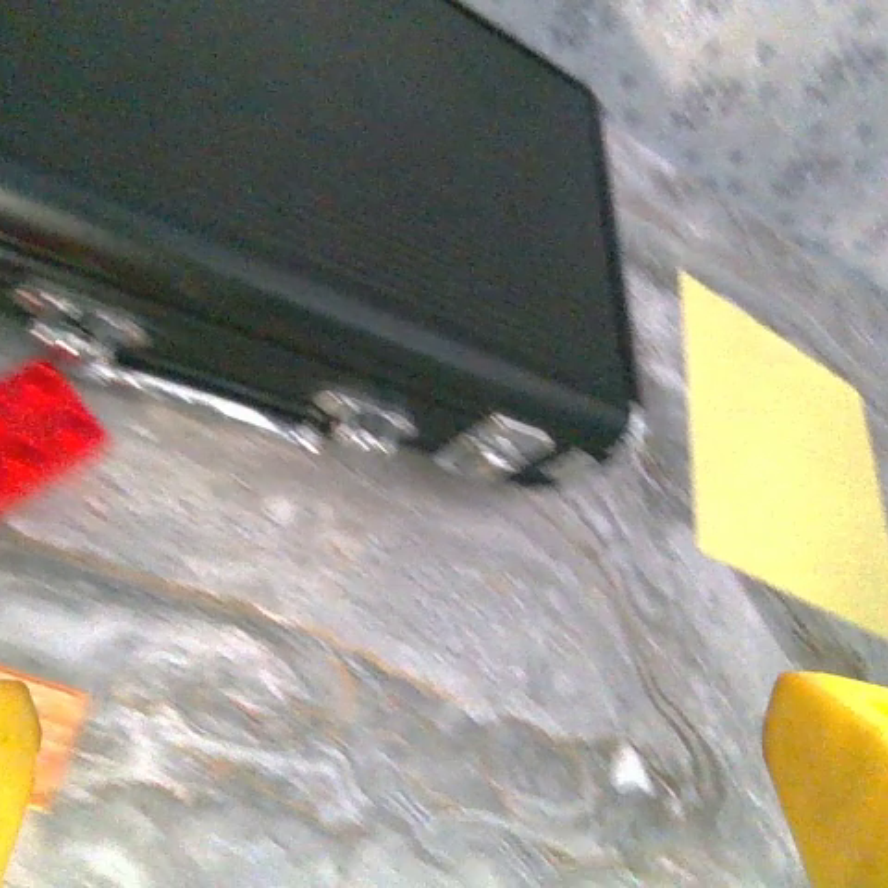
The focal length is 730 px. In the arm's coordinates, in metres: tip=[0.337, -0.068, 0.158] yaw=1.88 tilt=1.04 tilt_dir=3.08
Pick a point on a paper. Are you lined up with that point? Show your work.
Paper: at (787, 481)
Spot straight below the gripper: (129, 774)
Gap right in the image ~ 0.363 m
Gap up in the image ~ 0.174 m
Image right, in the arm's axes = (cos(yaw), sin(yaw)) = (cos(1.88), sin(1.88)) = (-0.304, 0.953)
Image up, in the arm's axes = (-sin(yaw), cos(yaw)) = (-0.953, -0.304)
Move = gap right * image right + gap up * image up = 0.363 * (-0.304, 0.953) + 0.174 * (-0.953, -0.304) = (-0.276, 0.293) m
Target = tip + move = (0.337, -0.068) + (-0.276, 0.293) = (0.061, 0.225) m
Distance to move = sqrt((-0.276)**2 + 0.293**2) = 0.403 m
Lined up (within 0.02 m)? 0.403 >= 0.02, so no
